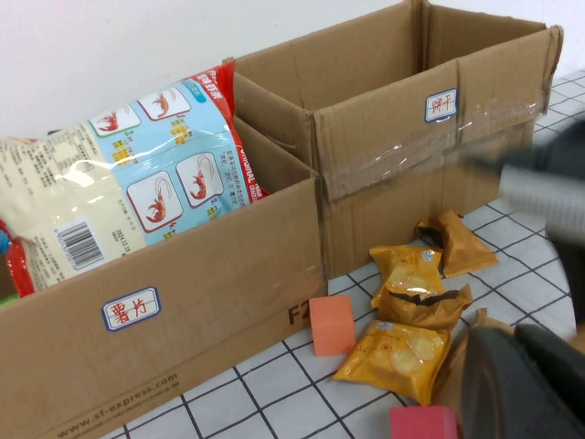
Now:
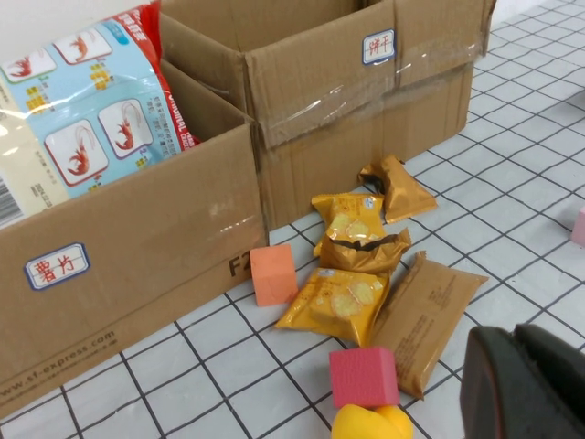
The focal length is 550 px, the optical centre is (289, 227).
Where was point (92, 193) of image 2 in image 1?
[167, 240]
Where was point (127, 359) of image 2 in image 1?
[187, 402]
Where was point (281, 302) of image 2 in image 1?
[339, 353]
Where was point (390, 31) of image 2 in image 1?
[453, 90]
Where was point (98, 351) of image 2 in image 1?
[161, 393]
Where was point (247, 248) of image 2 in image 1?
[306, 297]
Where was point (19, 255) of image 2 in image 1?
[98, 297]
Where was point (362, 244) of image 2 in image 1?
[421, 298]
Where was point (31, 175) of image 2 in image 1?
[113, 221]
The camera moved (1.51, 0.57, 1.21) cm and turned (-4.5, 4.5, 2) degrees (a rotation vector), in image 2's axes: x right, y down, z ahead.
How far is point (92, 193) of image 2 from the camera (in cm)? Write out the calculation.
In image 1: (167, 240)
Lens distortion: small
With the camera's turn undone = (167, 240) rotated by (4.5, -4.5, -2) degrees = (120, 202)
Shift in x = 120 - 92 = 28 px
Pixels from centre = 120 - 289 = -169 px
Depth = (focal length * move right - pixels from centre * move ahead) / shift = (550 * 1.51 - (-169) * 1.21) / 28 = (830.5 - (-204.49)) / 28 = 1034.99 / 28 = 37.0 cm
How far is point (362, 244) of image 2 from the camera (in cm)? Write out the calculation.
In image 1: (421, 298)
Lens distortion: small
With the camera's turn undone = (421, 298) rotated by (4.5, -4.5, -2) degrees = (377, 250)
Shift in x = 377 - 362 = 15 px
Pixels from centre = 377 - 289 = 88 px
Depth = (focal length * move right - pixels from centre * move ahead) / shift = (550 * 1.51 - 88 * 1.21) / 15 = (830.5 - 106.48) / 15 = 724.02 / 15 = 48.3 cm
